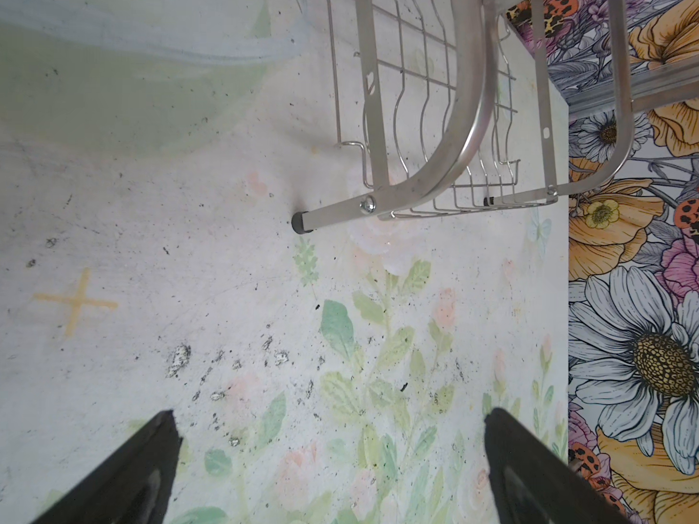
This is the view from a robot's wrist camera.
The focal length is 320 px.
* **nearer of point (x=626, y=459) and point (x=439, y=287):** point (x=439, y=287)
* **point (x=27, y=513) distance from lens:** 146 millimetres
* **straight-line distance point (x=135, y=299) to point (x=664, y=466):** 886 millimetres
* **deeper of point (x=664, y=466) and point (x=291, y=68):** point (x=664, y=466)
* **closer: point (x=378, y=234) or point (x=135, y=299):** point (x=135, y=299)
